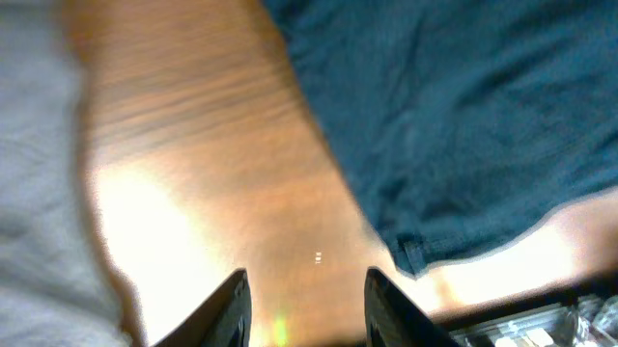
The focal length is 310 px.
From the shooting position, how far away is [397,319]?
6.3 cm

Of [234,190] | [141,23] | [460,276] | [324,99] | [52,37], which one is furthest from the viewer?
[460,276]

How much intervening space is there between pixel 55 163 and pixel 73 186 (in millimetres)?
24

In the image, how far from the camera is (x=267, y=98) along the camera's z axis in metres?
0.193

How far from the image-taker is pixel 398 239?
0.863ft

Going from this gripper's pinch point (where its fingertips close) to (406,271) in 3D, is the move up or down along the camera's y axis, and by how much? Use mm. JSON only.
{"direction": "down", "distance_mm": 51}

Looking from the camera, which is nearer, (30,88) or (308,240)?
(30,88)

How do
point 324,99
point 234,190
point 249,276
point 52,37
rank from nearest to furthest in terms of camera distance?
point 52,37
point 324,99
point 234,190
point 249,276

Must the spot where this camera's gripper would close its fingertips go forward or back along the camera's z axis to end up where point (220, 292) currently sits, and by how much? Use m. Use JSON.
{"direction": "back", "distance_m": 0.019}

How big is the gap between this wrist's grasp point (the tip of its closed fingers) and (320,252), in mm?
187

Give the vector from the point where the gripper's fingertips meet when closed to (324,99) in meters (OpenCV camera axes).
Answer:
(0.011, -0.080, 0.100)

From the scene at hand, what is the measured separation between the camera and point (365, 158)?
8.84 inches

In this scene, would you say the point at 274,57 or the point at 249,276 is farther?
the point at 249,276

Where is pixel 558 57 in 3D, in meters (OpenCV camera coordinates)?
(0.166, -0.078, 0.206)

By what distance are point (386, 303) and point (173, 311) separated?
11.12 inches

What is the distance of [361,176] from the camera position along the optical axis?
233 mm

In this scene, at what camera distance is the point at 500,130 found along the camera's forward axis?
0.231 meters

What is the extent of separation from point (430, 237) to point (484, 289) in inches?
6.48

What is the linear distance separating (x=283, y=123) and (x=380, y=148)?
7.1 cm

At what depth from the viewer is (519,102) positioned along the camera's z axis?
0.223m

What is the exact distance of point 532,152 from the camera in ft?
0.790

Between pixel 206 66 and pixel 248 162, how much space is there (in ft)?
0.222

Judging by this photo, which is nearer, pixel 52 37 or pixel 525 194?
pixel 52 37

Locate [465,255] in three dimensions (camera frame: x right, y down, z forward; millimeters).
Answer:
(139, 73, 278)

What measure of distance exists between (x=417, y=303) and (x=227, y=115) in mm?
298

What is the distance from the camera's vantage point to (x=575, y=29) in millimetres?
197

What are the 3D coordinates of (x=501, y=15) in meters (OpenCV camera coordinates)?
(0.116, -0.096, 0.187)
